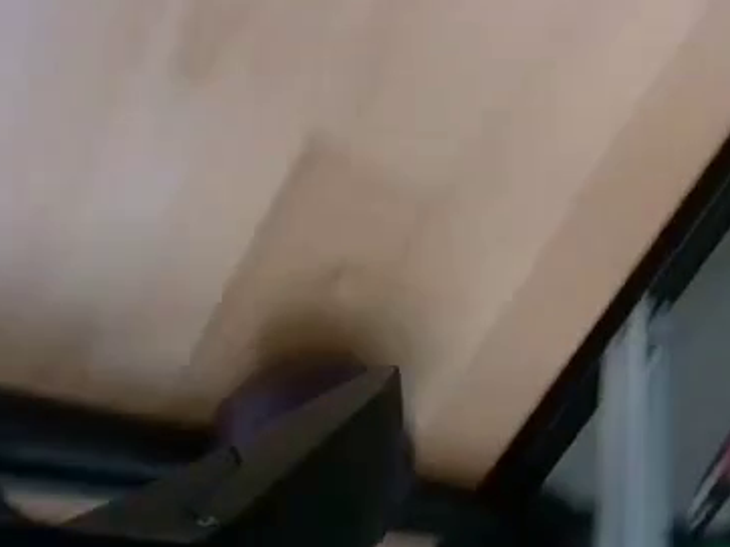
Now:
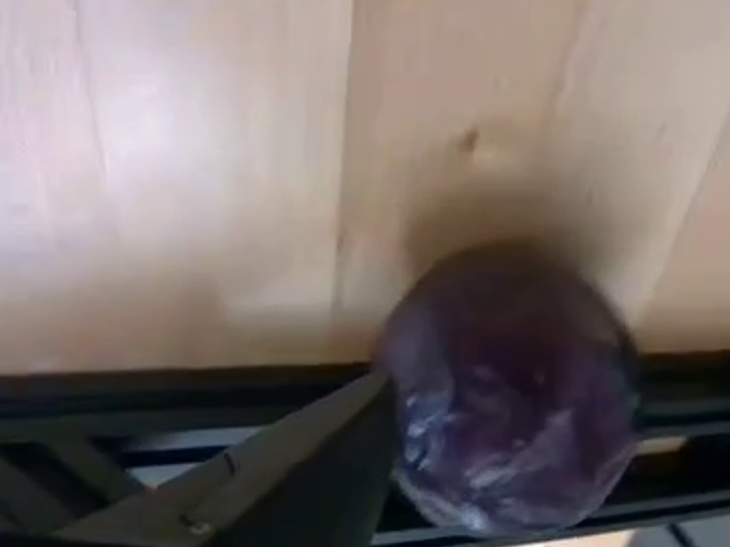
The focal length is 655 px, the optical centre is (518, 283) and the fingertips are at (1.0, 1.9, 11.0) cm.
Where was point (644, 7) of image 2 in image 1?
[466, 221]
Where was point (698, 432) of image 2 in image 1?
[443, 543]
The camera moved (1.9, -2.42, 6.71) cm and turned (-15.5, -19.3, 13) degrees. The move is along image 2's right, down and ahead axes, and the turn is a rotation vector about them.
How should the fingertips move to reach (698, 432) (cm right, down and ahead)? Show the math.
Match in image 1: (443, 543)
Lens distortion: small
Corrected for the turn = (443, 543) rotated by (15.5, 19.3, -13) degrees = (703, 343)
Disparity in y = 343 - 432 = -89 px
Pixels from centre = 343 - 283 = 60 px
Depth = (focal length × move down - pixels from centre × move ahead) / disparity = (655 × (-2.42) - 60 × 6.71) / (-89) = (-1585.1 - 402.6) / (-89) = -1987.7 / (-89) = 22.3 cm
Right of the camera = (x - centre x) × depth / focal length = (698 - 518) × 22.3 / 655 = 6.1 cm
Down from the camera = (y - centre y) × depth / focal length = (432 - 283) × 22.3 / 655 = 5.1 cm
Offset = (right, down, depth) - fingertips = (6.1, 5.1, 22.3) - (1.0, 1.9, 11.0) = (5.1, 3.2, 11.3) cm
Is that point where the fingertips would close? no
